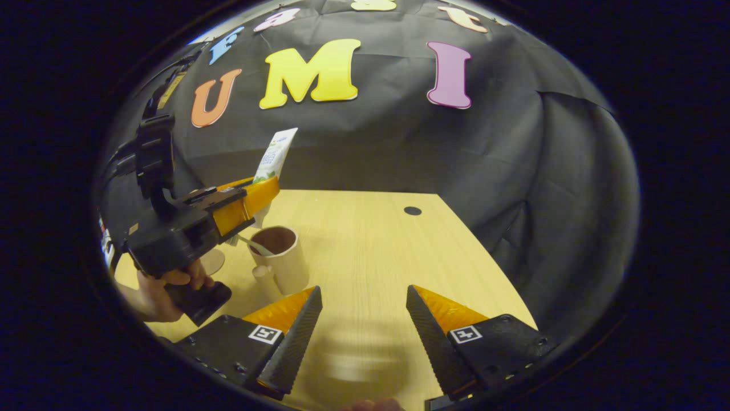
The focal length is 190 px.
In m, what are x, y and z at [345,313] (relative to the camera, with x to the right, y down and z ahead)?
(-0.030, 0.168, 0.229)

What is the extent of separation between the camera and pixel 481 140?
49.0cm

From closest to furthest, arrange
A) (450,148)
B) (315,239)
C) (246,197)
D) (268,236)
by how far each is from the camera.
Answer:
(246,197), (268,236), (315,239), (450,148)

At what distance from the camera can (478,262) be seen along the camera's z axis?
1.067 ft

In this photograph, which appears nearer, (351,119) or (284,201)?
(351,119)

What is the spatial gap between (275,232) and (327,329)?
18.6cm

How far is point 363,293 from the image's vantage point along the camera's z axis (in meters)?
0.266

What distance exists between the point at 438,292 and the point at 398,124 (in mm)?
508

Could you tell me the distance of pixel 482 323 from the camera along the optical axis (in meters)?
0.064

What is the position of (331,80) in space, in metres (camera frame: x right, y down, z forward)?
(-0.108, -0.456, 0.420)

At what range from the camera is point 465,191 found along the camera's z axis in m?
0.602

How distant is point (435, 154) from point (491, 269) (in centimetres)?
42.8

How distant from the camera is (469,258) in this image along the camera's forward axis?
0.338m

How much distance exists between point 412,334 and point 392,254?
7.47 inches

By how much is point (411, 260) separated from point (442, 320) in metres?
0.263

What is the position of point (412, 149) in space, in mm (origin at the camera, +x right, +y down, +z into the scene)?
(147, -224, 543)

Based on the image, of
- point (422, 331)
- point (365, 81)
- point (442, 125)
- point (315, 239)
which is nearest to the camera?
point (422, 331)

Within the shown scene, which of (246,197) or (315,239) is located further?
(315,239)

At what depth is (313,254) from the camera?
1.121ft

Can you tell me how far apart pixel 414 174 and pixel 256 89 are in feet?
2.234

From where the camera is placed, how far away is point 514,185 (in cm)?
54.1

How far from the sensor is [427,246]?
1.247 ft

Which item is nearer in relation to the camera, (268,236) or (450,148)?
(268,236)
